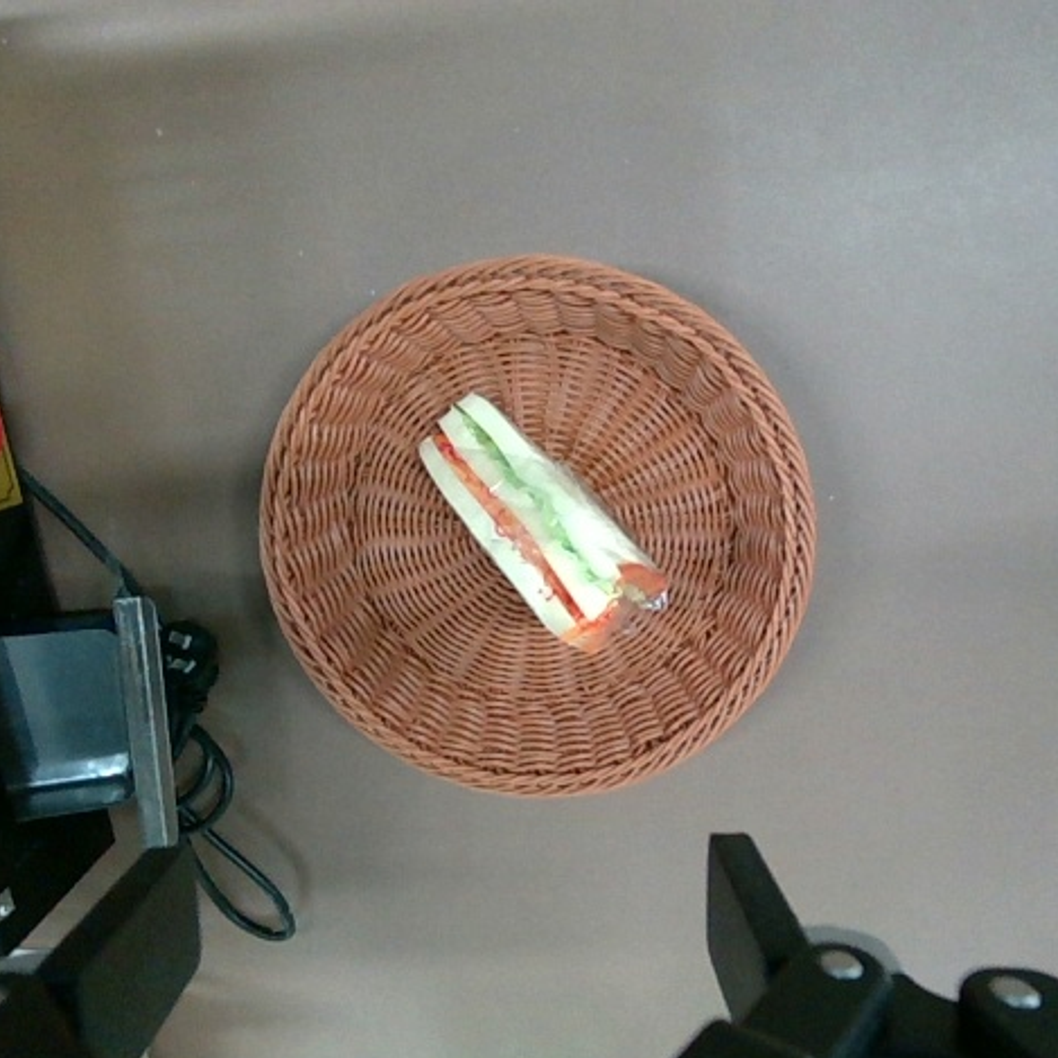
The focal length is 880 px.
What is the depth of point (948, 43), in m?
0.442
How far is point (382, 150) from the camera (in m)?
0.464
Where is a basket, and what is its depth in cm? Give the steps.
Location: (718, 657)
Edge pixels: (260, 526), (815, 526)
Apparent size = 815 − 260 = 555 px
Real size ≈ 29.2 cm
Distance from the camera = focal length × real size / apparent size = 880 × 29.2 / 555 = 46.3 cm
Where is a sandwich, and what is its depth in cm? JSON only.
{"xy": [538, 522], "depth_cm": 41.0}
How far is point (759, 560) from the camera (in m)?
0.479
